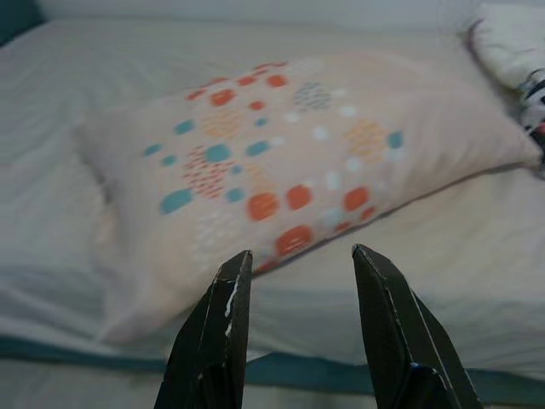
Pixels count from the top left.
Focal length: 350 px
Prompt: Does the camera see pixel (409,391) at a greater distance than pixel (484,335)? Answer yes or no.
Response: No

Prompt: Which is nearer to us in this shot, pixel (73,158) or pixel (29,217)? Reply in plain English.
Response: That's pixel (29,217).

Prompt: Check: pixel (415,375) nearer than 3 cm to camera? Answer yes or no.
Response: No

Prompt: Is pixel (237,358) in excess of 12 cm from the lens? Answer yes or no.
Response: No

